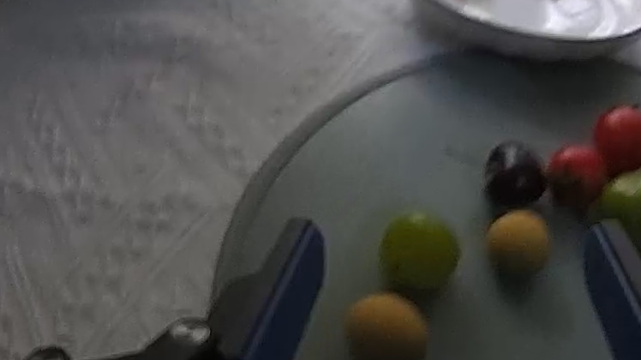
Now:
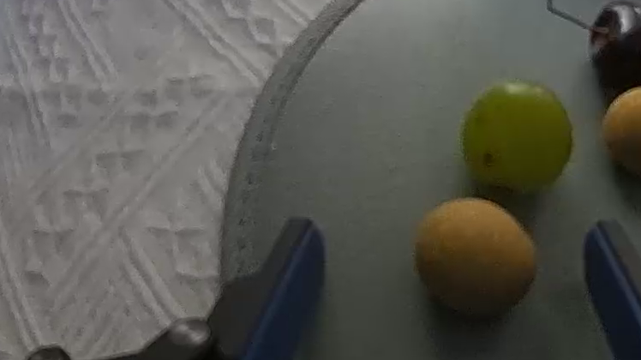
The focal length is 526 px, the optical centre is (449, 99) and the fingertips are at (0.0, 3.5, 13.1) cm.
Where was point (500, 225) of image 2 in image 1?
[401, 314]
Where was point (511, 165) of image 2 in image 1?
[412, 273]
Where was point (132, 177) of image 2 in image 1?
[139, 268]
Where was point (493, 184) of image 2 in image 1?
[400, 284]
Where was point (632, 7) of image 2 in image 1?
[518, 147]
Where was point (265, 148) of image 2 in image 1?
[238, 252]
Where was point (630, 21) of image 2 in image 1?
[514, 158]
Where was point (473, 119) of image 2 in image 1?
[386, 240]
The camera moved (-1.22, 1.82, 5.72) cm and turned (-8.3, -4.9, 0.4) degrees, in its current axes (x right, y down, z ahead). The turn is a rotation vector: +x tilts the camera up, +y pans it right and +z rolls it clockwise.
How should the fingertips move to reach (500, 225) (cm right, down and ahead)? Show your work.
Same point in image 1: (401, 314)
Lens distortion: too large to triangulate
Depth ~ 11.1 cm
Right of the camera = (x - centre x) * depth / focal length = (500 - 449) * 11.1 / 526 = 1.1 cm
Down from the camera = (y - centre y) * depth / focal length = (225 - 99) * 11.1 / 526 = 2.7 cm
Offset = (right, down, depth) - fingertips = (1.1, 2.7, 11.1) - (0.0, 3.5, 13.1) = (1.1, -0.8, -2.0) cm
Would the fingertips close on that exact spot? maybe
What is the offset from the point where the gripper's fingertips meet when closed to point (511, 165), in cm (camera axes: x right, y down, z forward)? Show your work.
Same point in image 1: (412, 273)
Lens distortion: small
Without the rotation = (412, 273) rotated by (8.3, 4.9, -0.4) degrees = (459, 192)
Shift in x = 459 - 511 = -52 px
Pixels from centre = 459 - 449 = 10 px
Depth = (focal length * move right - pixels from centre * move ahead) / shift = (526 * (-1.22) - 10 * 5.72) / (-52) = (-641.72 - 57.2) / (-52) = -698.92 / (-52) = 13.4 cm
Right of the camera = (x - centre x) * depth / focal length = (511 - 449) * 13.4 / 526 = 1.6 cm
Down from the camera = (y - centre y) * depth / focal length = (165 - 99) * 13.4 / 526 = 1.7 cm
Offset = (right, down, depth) - fingertips = (1.6, 1.7, 13.4) - (0.0, 3.5, 13.1) = (1.6, -1.8, 0.3) cm
Would the fingertips close on that exact spot? maybe
